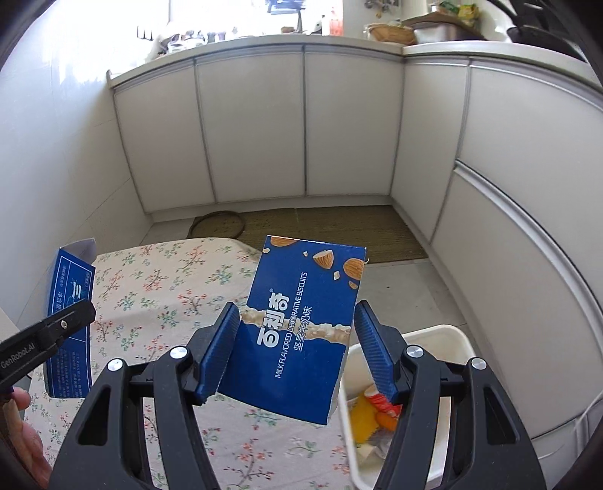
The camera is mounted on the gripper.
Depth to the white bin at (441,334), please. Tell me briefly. From the viewpoint of this photo, the white bin at (441,334) is 29.9 centimeters away.
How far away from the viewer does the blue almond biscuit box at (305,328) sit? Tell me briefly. The z-distance from the camera to the blue almond biscuit box at (305,328) is 10.2 centimeters.
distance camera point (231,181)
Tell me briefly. The z-distance from the camera to point (231,181) is 92.6 centimeters.
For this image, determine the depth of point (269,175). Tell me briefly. The distance from the camera to point (269,175) is 92.3 centimeters.
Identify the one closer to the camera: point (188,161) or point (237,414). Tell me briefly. Measured from the camera, the closer of point (188,161) and point (237,414) is point (237,414).
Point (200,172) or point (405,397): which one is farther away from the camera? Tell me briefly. Comparing point (405,397) and point (200,172), the more distant object is point (200,172).
